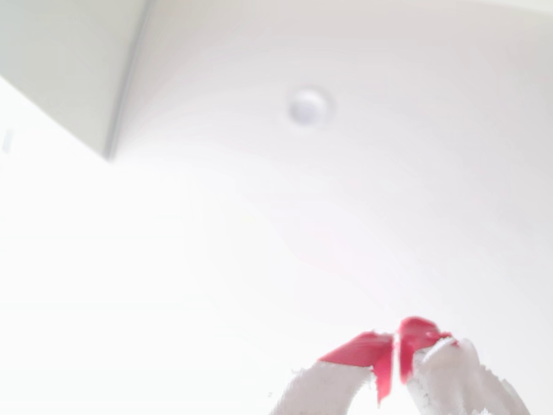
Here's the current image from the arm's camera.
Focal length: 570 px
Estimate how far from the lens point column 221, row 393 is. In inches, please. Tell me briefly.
The distance from the camera to point column 221, row 393 is 19.7 inches.

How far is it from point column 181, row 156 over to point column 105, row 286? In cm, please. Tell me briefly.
Going straight from point column 181, row 156 to point column 105, row 286 covers 15.1 centimeters.

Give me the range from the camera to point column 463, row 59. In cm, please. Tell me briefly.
The camera is separated from point column 463, row 59 by 52.4 centimeters.

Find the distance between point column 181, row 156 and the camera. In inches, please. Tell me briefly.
The estimated depth of point column 181, row 156 from the camera is 21.5 inches.

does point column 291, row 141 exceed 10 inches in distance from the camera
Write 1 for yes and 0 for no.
1

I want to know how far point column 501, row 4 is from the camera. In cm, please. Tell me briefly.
The z-distance from the camera to point column 501, row 4 is 53.1 centimeters.

